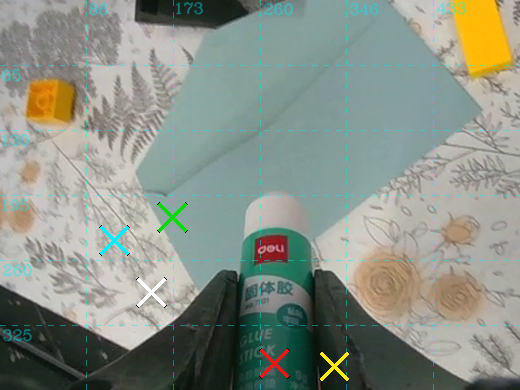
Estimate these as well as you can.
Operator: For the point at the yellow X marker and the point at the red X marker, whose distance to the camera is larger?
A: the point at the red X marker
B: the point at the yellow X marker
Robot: A
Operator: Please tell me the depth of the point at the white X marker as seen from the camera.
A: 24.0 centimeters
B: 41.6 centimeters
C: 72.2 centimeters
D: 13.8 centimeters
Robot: B
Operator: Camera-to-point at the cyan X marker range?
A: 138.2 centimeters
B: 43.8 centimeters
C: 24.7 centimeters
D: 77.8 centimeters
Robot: B
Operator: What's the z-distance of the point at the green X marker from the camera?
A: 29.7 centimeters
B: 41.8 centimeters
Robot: B
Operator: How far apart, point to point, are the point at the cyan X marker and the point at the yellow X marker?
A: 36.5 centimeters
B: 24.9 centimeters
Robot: A
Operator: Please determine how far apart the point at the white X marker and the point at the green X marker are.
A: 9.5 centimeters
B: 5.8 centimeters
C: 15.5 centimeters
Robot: B
